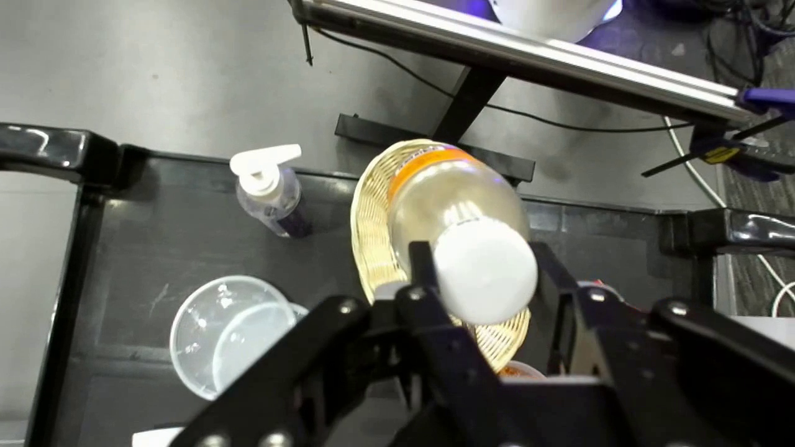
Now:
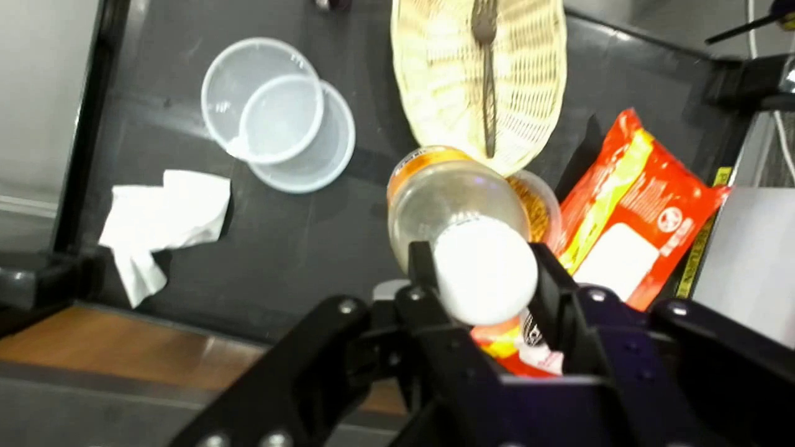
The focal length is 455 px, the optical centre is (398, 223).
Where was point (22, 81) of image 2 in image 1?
out of view
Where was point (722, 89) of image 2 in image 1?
[675, 239]
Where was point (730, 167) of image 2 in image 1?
hidden
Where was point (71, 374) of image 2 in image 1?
out of view
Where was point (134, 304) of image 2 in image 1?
out of view
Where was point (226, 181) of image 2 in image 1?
hidden
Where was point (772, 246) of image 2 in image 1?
hidden
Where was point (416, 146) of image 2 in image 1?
hidden
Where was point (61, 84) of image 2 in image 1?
[31, 302]
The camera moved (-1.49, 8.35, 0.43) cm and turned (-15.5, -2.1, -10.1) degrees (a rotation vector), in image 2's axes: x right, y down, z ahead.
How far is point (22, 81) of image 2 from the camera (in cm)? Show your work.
In image 1: out of view, so can't triangulate
Estimated depth ≈ 122.9 cm
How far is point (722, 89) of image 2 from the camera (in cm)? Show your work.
In image 1: (675, 239)
Lens distortion: small
With the camera's turn undone = (675, 239) rotated by (15.5, 2.1, 10.1) degrees = (706, 166)
Disparity in y = 166 − 89 = 77 px
Pixels from centre = 166 − 223 = -57 px
Depth = (focal length × move down − pixels from centre × move ahead) / disparity = (455 × 8.35 − (-57) × 0.43) / 77 = (3799.25 − (-24.51)) / 77 = 3823.76 / 77 = 49.7 cm
